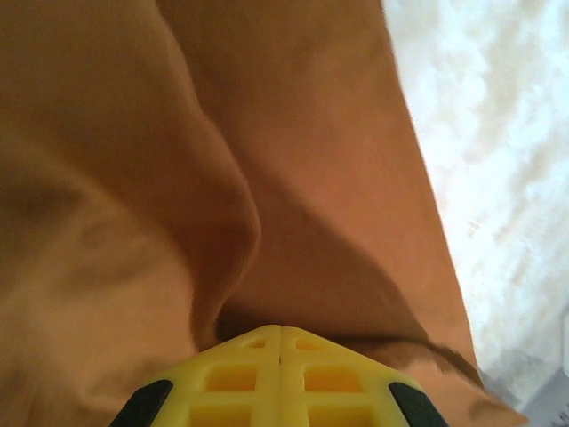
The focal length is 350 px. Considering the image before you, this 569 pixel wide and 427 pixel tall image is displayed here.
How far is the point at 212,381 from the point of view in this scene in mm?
72

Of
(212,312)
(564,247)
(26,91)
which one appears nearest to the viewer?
(26,91)

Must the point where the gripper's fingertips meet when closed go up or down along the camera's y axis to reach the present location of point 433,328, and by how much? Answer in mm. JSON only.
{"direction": "down", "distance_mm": 49}

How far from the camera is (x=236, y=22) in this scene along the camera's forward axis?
0.106 meters

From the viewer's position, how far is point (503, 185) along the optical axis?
24.5 centimetres

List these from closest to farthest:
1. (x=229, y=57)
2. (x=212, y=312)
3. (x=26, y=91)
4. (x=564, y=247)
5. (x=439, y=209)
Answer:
(x=26, y=91)
(x=229, y=57)
(x=212, y=312)
(x=439, y=209)
(x=564, y=247)

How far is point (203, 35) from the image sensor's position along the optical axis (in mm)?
104

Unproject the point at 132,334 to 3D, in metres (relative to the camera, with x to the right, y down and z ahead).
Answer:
(-0.055, 0.044, 0.131)

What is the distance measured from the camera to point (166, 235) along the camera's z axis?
12.6 centimetres

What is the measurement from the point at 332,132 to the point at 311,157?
13 mm

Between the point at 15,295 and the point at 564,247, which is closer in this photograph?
the point at 15,295

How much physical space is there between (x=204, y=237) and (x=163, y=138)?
0.136 ft

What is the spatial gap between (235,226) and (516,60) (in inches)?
7.20

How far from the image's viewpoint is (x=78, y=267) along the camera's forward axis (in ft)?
0.360

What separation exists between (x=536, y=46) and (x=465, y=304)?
20.3 centimetres

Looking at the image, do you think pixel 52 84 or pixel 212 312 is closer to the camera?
pixel 52 84

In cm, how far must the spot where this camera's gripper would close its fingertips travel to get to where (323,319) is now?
10.0

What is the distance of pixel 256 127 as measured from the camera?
12.3 centimetres

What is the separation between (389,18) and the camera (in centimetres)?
14.0

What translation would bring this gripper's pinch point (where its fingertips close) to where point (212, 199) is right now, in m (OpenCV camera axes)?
(-0.025, -0.040, 0.032)

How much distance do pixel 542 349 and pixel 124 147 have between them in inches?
25.57

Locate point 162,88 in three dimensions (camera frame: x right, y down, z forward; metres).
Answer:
(-0.034, -0.038, 0.102)

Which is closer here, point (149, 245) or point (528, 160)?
point (149, 245)

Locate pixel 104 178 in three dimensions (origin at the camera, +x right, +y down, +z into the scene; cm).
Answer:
(-5.3, -1.2, 10.6)

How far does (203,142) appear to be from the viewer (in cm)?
11.4

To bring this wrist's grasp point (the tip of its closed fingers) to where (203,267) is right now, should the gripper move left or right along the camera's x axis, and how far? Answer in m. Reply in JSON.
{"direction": "left", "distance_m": 0.031}

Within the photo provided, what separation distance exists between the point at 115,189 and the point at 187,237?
0.032 metres
